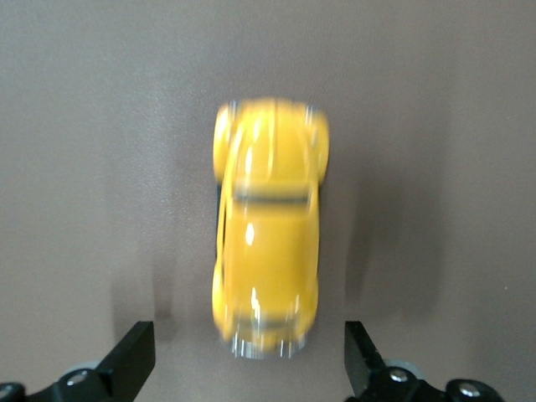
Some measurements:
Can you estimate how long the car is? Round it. 11 cm
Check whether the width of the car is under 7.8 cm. yes
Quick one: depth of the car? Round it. 12 cm
